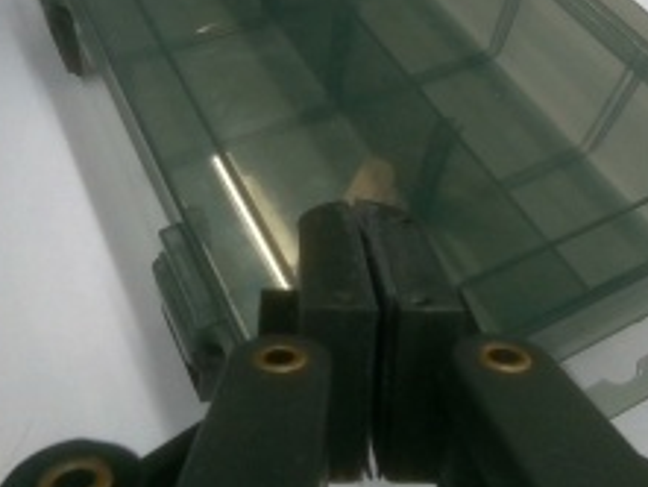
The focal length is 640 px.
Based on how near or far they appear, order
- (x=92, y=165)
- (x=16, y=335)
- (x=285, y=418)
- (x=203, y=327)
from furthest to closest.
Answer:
(x=92, y=165)
(x=16, y=335)
(x=203, y=327)
(x=285, y=418)

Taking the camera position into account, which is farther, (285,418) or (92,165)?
(92,165)

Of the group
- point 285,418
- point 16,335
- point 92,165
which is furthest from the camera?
point 92,165

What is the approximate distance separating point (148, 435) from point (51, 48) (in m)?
0.14

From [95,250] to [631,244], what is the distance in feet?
0.49

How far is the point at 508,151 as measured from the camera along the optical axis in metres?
0.20

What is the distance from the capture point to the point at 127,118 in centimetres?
14.9

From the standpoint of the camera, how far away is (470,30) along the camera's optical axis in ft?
0.74

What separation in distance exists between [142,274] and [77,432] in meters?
0.04

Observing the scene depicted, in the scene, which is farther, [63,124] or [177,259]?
[63,124]

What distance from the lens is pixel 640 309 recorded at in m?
0.13

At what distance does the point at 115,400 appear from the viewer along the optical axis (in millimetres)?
149

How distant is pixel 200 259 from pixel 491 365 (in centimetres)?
7.0

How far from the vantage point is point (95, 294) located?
6.41 inches

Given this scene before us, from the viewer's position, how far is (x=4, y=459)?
140 millimetres

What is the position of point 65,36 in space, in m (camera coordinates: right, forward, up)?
(-0.079, 0.188, 0.063)

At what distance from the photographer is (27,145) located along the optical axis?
186 millimetres

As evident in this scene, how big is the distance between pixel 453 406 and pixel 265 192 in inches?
4.73

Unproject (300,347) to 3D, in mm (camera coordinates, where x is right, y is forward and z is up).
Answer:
(-3, 74, -12)

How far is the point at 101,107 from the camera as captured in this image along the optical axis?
0.20 metres

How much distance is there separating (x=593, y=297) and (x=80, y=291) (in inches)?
4.77

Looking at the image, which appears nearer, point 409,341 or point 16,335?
point 409,341

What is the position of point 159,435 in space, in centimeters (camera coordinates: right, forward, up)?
(-3.8, 14.6, -4.4)
